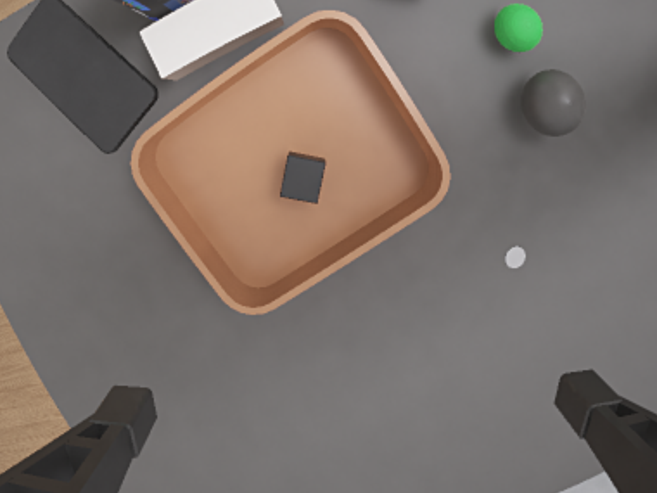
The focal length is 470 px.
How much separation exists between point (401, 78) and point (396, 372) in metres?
0.28

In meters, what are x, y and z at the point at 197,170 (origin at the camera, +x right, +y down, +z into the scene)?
(-0.110, -0.064, 0.387)

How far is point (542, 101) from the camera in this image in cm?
33.7

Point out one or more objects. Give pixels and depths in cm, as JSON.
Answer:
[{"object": "tray", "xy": [249, 144], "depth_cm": 38.2}, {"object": "block", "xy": [303, 177], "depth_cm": 36.2}, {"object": "coin", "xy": [514, 256], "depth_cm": 42.2}, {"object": "ball", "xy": [554, 102], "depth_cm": 33.1}]

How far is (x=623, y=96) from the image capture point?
1.254ft

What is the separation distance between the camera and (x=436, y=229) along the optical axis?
16.27 inches

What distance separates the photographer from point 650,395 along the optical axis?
1.604ft

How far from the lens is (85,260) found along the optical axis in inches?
16.12

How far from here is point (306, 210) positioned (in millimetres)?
401

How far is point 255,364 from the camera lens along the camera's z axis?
44.6cm

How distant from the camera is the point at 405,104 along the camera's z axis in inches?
13.21

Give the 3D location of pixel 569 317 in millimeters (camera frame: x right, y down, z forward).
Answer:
(251, 75, 447)
